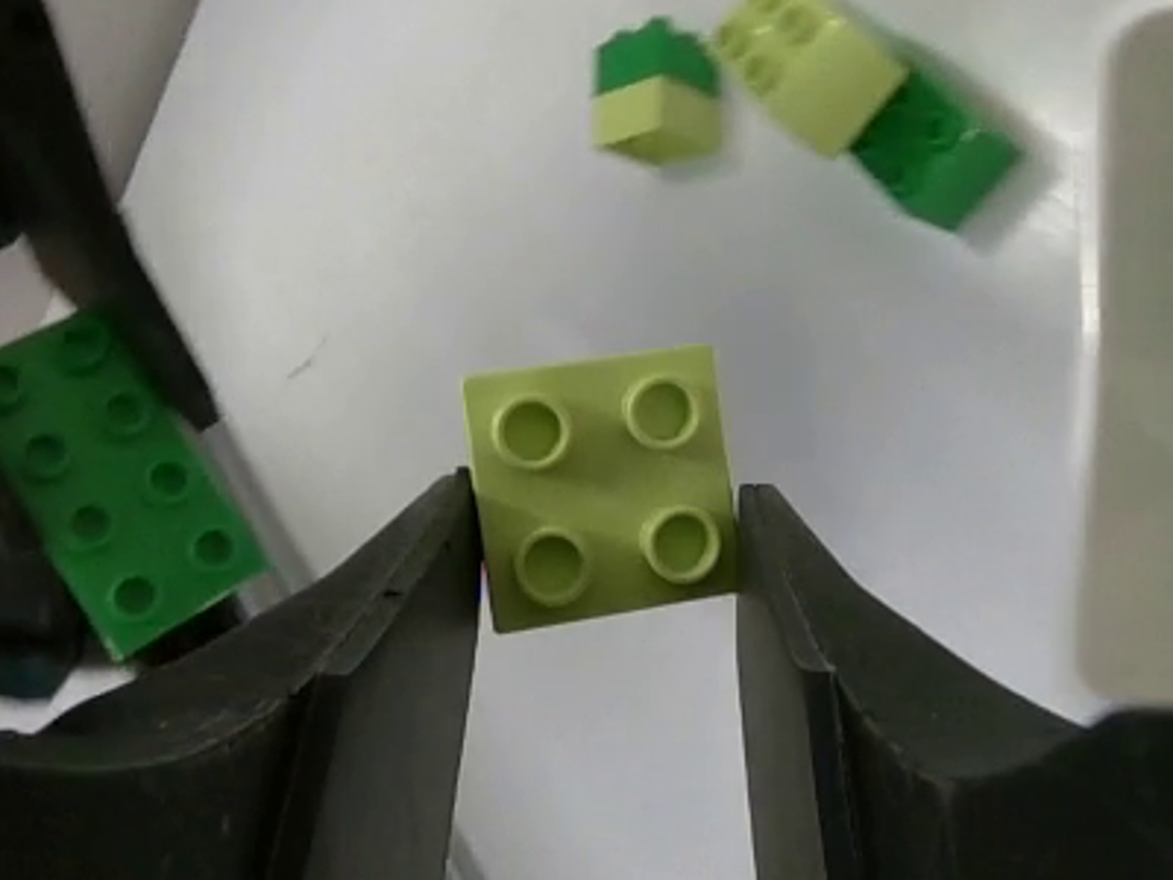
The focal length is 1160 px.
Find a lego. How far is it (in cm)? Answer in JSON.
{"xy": [599, 456], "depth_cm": 13.9}
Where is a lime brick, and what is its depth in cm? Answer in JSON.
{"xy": [813, 60], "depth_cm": 30.3}
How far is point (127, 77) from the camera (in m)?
0.730
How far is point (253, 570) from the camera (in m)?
0.224
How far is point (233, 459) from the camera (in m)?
0.614
